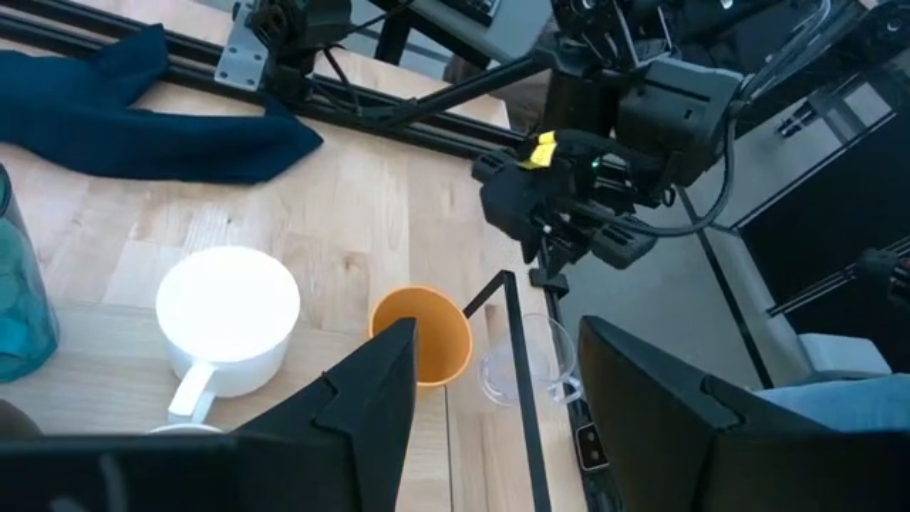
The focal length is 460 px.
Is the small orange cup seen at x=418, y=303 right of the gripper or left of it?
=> left
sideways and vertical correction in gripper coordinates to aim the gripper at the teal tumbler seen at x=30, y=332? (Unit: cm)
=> 27.3 centimetres to the left, 8.1 centimetres down
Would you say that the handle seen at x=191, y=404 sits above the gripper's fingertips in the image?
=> no
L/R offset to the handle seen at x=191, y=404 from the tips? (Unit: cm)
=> 16.9 centimetres to the left
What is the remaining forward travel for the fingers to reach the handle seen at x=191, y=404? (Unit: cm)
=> 12.7 centimetres
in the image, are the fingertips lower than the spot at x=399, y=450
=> no
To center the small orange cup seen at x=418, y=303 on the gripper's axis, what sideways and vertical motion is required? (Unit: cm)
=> 4.3 centimetres to the left, 10.2 centimetres down
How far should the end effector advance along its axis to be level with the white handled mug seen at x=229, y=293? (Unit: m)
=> 0.184 metres
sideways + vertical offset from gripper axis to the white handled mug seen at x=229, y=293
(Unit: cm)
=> 16.4 centimetres to the left, 7.0 centimetres down
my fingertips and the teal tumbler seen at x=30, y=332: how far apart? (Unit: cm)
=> 32.2 centimetres
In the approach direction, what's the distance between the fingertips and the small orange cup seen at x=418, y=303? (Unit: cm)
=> 23.6 centimetres
